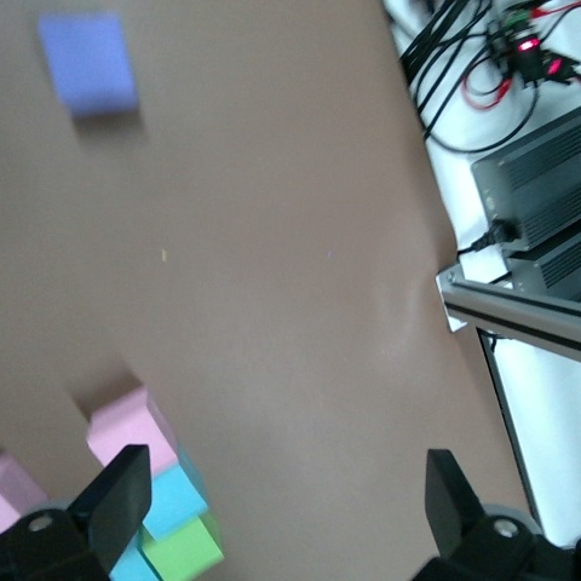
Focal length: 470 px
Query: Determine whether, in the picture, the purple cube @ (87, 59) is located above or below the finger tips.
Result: above
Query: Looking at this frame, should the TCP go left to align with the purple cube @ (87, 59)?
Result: yes
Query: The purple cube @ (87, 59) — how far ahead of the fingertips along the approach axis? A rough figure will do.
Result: 23 cm
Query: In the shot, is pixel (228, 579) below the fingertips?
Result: yes
